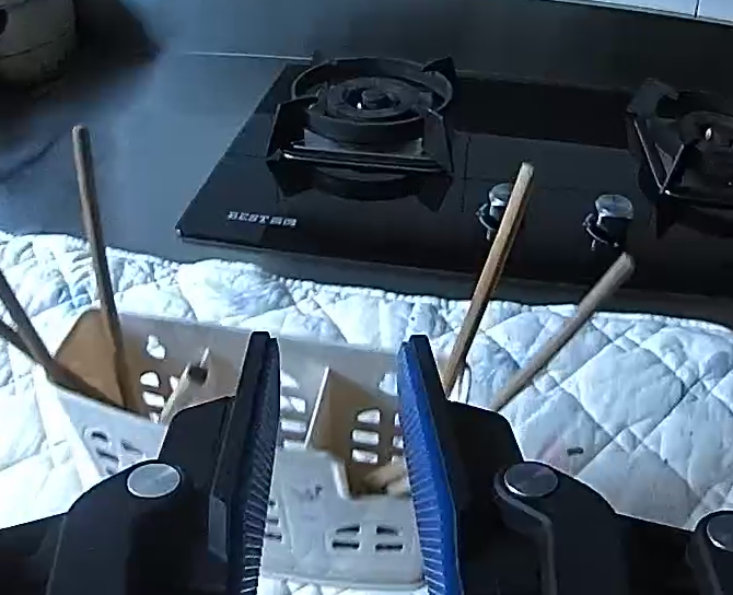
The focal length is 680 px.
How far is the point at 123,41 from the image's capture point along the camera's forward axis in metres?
0.996

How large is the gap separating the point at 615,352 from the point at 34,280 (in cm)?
49.3

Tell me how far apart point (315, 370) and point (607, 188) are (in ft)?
1.646

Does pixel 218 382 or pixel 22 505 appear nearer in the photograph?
pixel 218 382

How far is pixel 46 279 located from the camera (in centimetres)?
55.2

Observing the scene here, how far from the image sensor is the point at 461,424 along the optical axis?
0.339ft

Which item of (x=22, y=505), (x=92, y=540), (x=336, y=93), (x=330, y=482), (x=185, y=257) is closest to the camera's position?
(x=92, y=540)

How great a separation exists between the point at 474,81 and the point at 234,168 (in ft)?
1.260

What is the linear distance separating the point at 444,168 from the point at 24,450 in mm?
505

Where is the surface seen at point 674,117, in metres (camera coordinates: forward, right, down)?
(0.744, 0.381, -0.207)

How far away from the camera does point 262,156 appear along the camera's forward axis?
2.450 feet

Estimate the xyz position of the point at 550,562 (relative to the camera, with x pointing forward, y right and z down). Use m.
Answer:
(0.072, 0.021, 0.031)

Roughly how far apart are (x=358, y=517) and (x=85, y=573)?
260 mm

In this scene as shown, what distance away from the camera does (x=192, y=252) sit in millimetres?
627

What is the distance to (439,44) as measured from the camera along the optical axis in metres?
0.921

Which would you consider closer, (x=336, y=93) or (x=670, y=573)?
(x=670, y=573)

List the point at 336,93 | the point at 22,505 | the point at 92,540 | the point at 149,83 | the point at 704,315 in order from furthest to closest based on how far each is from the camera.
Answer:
the point at 149,83
the point at 336,93
the point at 704,315
the point at 22,505
the point at 92,540

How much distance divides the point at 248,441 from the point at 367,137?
0.669 metres

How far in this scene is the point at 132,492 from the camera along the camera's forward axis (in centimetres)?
7.7

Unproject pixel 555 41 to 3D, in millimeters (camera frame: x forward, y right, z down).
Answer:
(884, 274, -356)

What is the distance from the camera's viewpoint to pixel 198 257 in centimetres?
62.1

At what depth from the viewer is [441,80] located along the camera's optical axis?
30.58 inches
